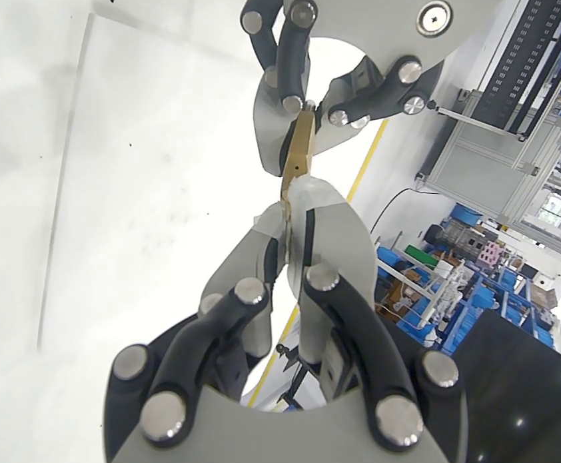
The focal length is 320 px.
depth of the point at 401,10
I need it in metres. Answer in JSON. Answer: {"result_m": 0.102}
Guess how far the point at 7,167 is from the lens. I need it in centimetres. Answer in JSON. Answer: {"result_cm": 19.3}
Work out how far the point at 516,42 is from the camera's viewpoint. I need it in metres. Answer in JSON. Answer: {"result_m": 1.970}
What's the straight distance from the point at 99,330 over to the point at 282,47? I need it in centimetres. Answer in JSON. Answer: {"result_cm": 33.3}
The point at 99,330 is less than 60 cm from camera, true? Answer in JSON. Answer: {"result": true}
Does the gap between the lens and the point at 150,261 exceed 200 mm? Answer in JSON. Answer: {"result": true}
